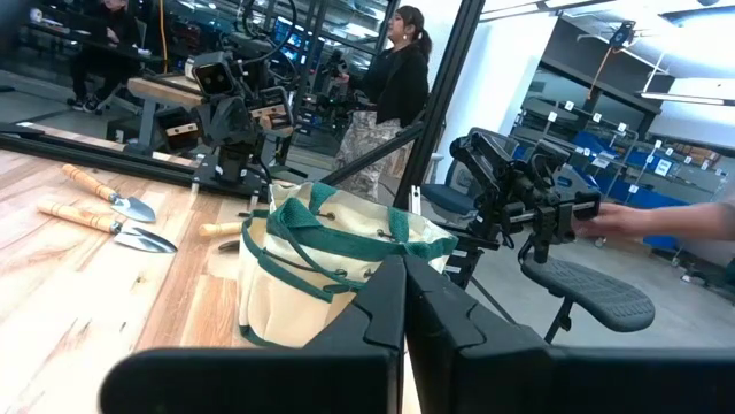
Of the two, point (36, 385) and point (395, 292), which one is farther back? point (36, 385)
Distance from point (395, 292) to point (36, 385)? Give it in centimeters. 31
For this photo, is point (160, 204) or point (455, 323) closer to the camera? point (455, 323)
Find the distance between point (93, 166) and the camera. Give it in centimeters. 59
Find the depth of point (80, 307). Give it in centimeters. 33
